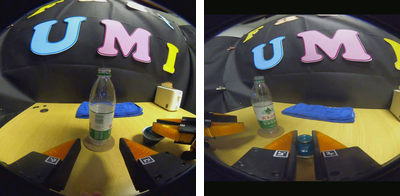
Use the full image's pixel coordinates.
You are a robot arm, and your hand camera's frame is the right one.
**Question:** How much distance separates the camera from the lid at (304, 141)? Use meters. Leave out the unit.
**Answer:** 0.112

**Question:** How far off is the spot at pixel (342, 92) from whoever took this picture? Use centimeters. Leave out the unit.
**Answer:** 46.2

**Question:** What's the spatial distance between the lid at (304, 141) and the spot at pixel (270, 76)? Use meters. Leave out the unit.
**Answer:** 0.624

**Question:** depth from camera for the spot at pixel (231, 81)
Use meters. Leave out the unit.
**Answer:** 0.746

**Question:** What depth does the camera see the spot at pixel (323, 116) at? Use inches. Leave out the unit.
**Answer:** 14.7

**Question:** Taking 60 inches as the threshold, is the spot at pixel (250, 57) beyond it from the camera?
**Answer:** No

